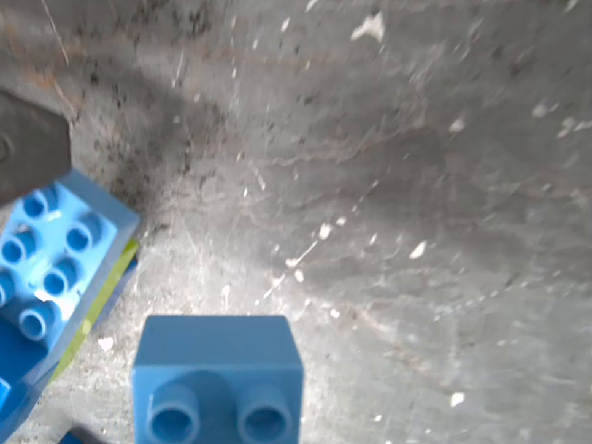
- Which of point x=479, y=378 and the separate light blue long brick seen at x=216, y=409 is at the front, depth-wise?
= separate light blue long brick seen at x=216, y=409
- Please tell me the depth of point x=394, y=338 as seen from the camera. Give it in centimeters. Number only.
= 18
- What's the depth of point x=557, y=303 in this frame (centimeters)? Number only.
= 18
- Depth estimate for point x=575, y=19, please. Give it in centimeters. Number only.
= 16
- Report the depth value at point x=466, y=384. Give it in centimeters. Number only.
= 19
